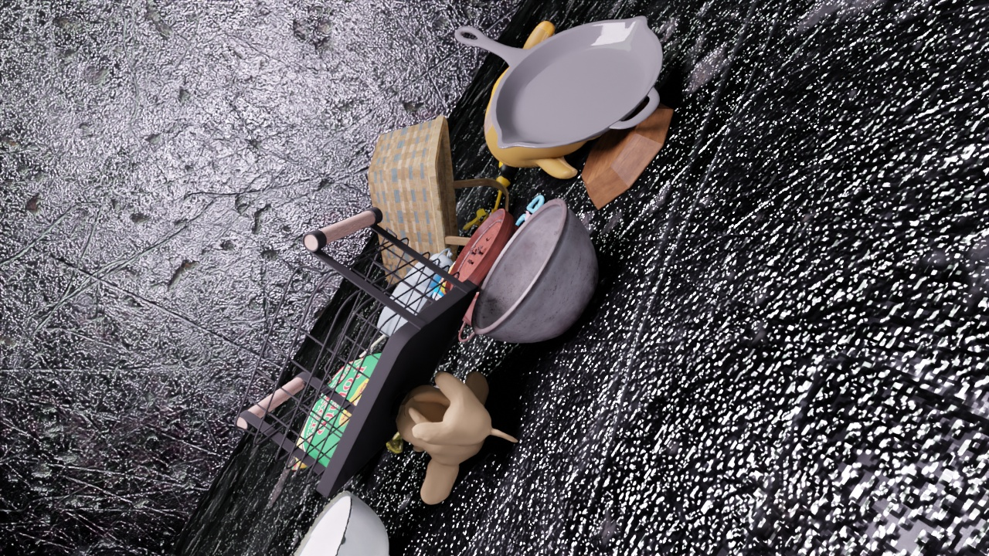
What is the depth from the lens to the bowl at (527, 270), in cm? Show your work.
Edge pixels: (564, 201), (475, 334)
Actual span across the view: about 14.8 cm
Span in the image = sqrt((564 - 475)^2 + (334 - 201)^2) = 160 px
Focal length: about 710 px
Distance = focal length * actual span / span in the image = 710 * 14.8 / 160 = 65.7 cm
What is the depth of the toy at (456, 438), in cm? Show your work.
Edge pixels: (405, 397), (452, 489)
Actual span across the view: about 9.3 cm
Span in the image = sqrt((452 - 405)^2 + (489 - 397)^2) = 103 px
Distance = focal length * actual span / span in the image = 710 * 9.3 / 103 = 64.1 cm
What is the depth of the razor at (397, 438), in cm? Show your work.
Edge pixels: (423, 385), (390, 452)
Actual span across the view: about 9.2 cm
Span in the image = sqrt((423 - 390)^2 + (452 - 385)^2) = 75 px
Distance = focal length * actual span / span in the image = 710 * 9.2 / 75 = 87.1 cm
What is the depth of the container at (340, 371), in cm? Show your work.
Edge pixels: (383, 213), (243, 430)
Actual span across the view: about 25.3 cm
Span in the image = sqrt((383 - 243)^2 + (430 - 213)^2) = 258 px
Distance = focal length * actual span / span in the image = 710 * 25.3 / 258 = 69.6 cm
